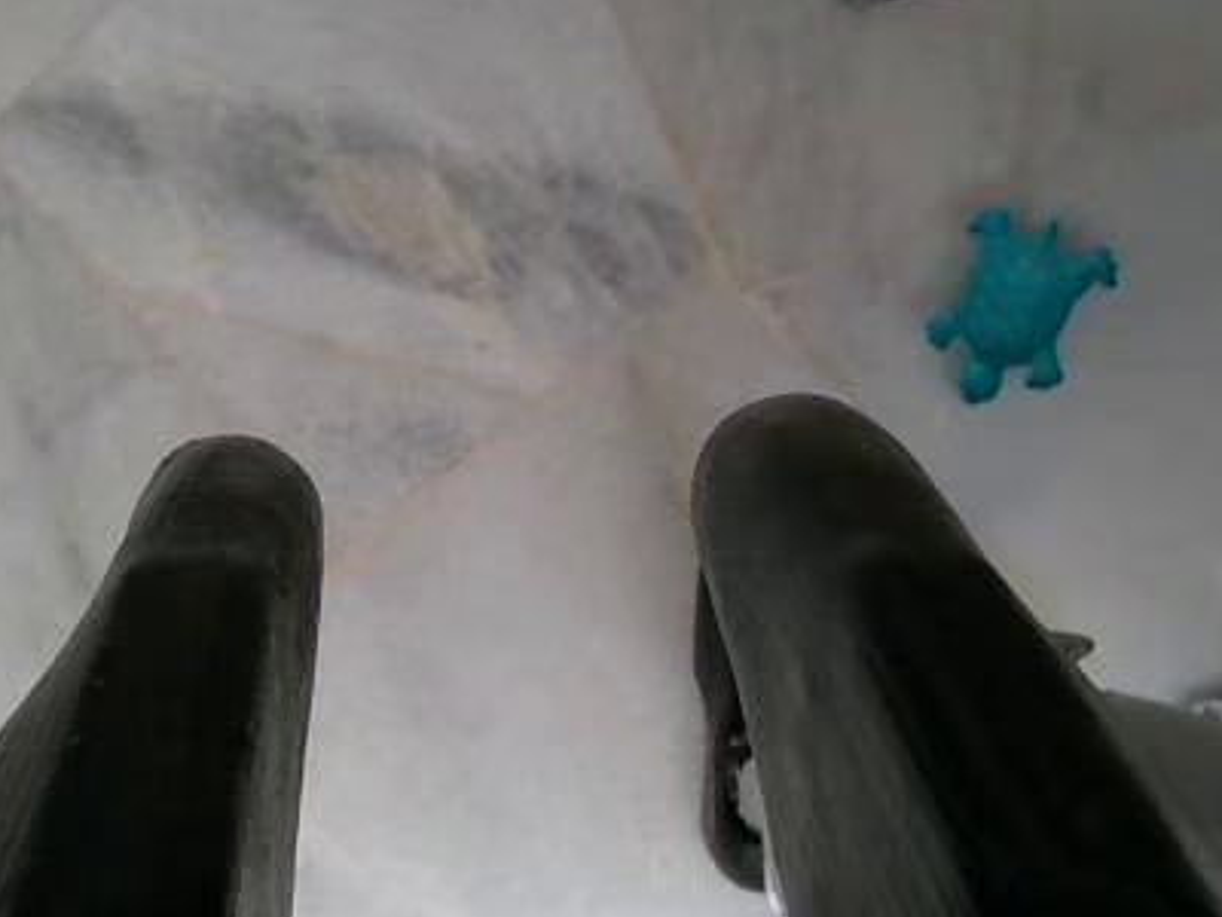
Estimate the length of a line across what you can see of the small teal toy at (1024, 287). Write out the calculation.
Real size ≈ 9.8 cm
Opposite edges: (962, 399), (1059, 226)
Apparent size = √((1059 − 962)² + (399 − 226)²) = 198 px
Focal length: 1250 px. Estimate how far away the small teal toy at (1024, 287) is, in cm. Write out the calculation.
Depth = focal length × real size / apparent size = 1250 × 9.8 / 198 = 61.9 cm
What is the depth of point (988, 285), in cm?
62.5
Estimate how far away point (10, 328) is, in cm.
72.6
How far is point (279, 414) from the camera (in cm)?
69.7
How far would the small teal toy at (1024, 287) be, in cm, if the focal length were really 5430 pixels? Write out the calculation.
Depth = focal length × real size / apparent size = 5430 × 9.8 / 198 = 268.8 cm
